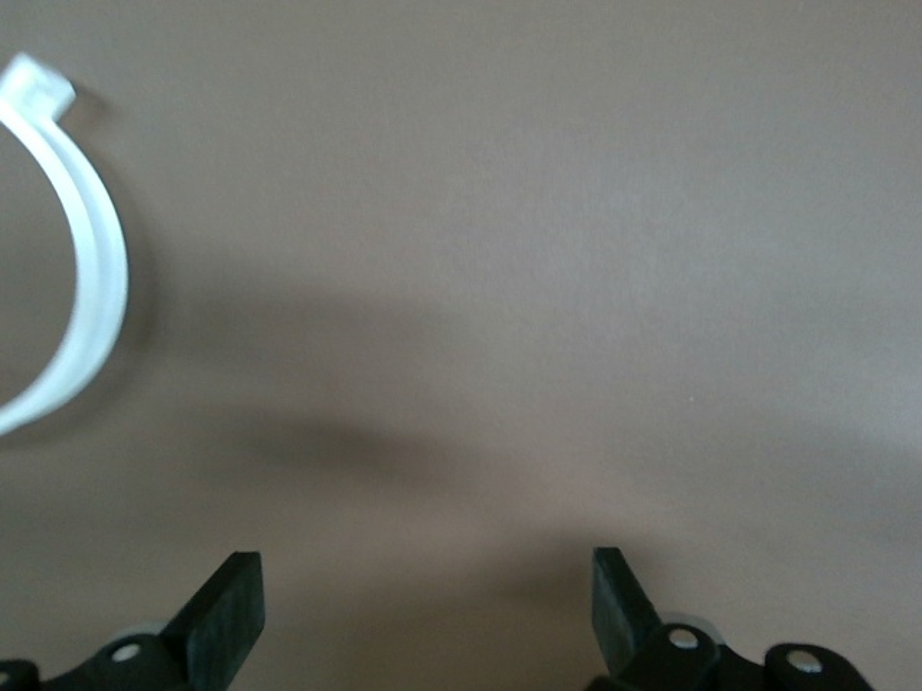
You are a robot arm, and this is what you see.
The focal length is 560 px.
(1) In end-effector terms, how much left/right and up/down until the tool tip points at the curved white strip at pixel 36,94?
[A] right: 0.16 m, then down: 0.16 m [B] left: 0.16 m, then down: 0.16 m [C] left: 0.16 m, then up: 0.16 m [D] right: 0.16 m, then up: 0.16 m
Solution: [C] left: 0.16 m, then up: 0.16 m
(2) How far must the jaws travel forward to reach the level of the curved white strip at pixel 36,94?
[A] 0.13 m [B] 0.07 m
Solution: [B] 0.07 m
